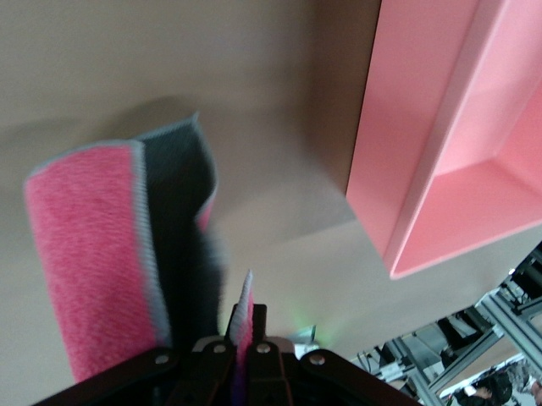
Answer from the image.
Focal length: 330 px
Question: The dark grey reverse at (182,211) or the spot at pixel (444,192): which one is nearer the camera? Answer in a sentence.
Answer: Between the dark grey reverse at (182,211) and the spot at pixel (444,192), the one closer to the camera is the dark grey reverse at (182,211).

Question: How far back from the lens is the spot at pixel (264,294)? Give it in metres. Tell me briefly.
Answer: The spot at pixel (264,294) is at a depth of 0.443m.

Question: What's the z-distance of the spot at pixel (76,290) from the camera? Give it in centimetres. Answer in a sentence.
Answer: The estimated depth of the spot at pixel (76,290) from the camera is 14.2cm.

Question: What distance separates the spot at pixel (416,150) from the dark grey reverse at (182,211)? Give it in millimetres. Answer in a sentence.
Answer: Measured in 3D, the distance from the spot at pixel (416,150) to the dark grey reverse at (182,211) is 163mm.

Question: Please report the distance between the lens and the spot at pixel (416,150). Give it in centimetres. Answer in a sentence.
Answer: Along the camera's viewing axis, the spot at pixel (416,150) is 22.2cm out.

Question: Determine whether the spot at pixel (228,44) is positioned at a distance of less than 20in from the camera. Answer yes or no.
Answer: yes

